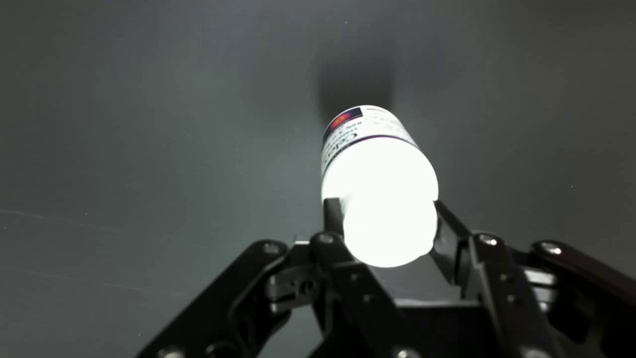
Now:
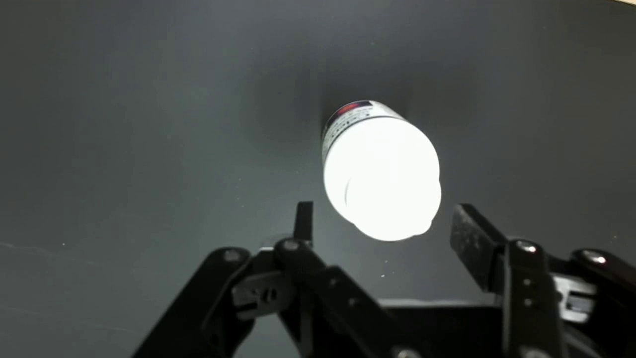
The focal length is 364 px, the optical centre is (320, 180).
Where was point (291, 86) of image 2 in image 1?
[278, 64]
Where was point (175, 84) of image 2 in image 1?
[177, 66]
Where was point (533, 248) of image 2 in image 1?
on the gripper
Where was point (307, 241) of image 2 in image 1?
on the gripper
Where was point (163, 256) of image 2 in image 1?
[174, 221]
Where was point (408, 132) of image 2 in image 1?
moved
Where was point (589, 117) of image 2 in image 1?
[541, 80]
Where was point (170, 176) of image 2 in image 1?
[177, 148]
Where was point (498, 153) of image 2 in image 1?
[464, 116]
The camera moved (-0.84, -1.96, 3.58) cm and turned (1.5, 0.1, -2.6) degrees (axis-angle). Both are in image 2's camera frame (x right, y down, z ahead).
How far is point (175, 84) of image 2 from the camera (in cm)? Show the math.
In image 1: (177, 66)
Lens distortion: small
Corrected for the turn = (177, 66) rotated by (-1.5, -0.1, 2.6) degrees = (182, 70)
Shift in y = 70 − 84 = -14 px
Pixels from centre = 70 − 180 = -110 px
Depth = (focal length × move down − pixels from centre × move ahead) ÷ shift = (364 × (-1.96) − (-110) × 3.58) ÷ (-14) = (-713.44 − (-393.8)) ÷ (-14) = -319.64 ÷ (-14) = 22.8 cm
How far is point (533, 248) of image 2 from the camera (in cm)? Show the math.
In image 1: it moves with the camera, so can't triangulate
Estimated depth ≈ 12.1 cm
